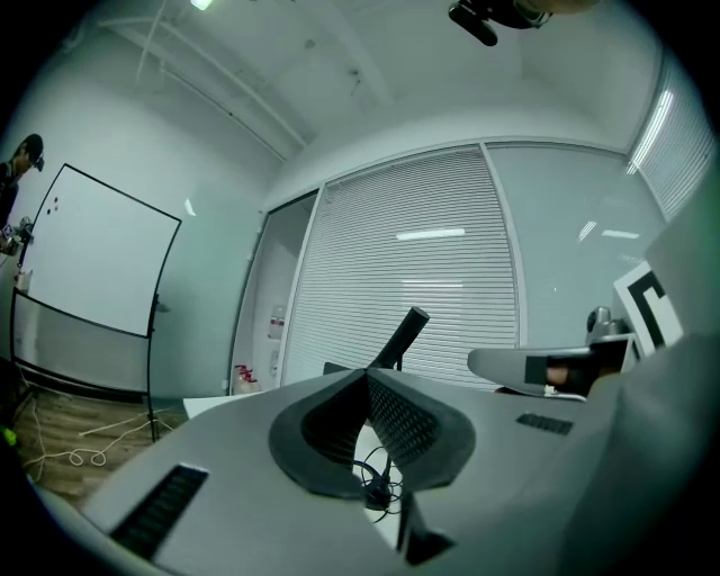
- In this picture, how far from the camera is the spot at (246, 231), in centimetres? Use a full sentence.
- In this image, the depth of the spot at (246, 231) is roughly 156.1 centimetres.
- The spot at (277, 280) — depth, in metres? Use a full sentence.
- Along the camera's viewing axis, the spot at (277, 280) is 1.697 metres out.
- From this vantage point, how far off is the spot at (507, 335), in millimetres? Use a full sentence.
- Along the camera's viewing axis, the spot at (507, 335) is 537 millimetres out.
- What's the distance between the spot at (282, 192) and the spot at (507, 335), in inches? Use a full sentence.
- The spot at (282, 192) and the spot at (507, 335) are 84.7 inches apart.
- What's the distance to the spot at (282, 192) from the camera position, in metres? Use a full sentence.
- In camera coordinates, the spot at (282, 192) has a depth of 1.593 metres.
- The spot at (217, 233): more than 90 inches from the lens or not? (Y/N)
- N
